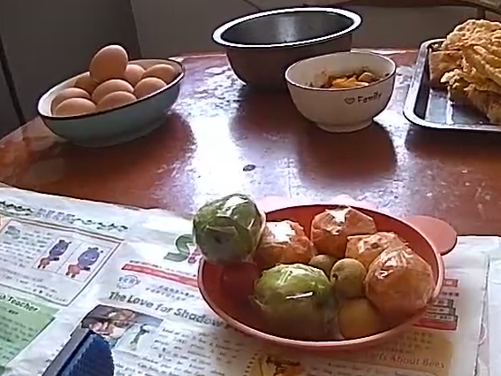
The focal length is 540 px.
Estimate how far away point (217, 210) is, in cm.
33.4
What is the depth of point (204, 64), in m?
0.802
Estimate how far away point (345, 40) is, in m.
0.632
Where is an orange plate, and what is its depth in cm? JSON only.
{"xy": [239, 313], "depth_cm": 33.1}
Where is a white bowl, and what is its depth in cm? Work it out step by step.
Pixel: (337, 110)
Opposite edges: (291, 97), (393, 86)
Size in the image = sqrt((393 - 291)^2 + (97 - 86)^2) = 103 px
Real size: about 10.2 cm
Depth = focal length * real size / size in the image = 540 * 10.2 / 103 = 53.5 cm
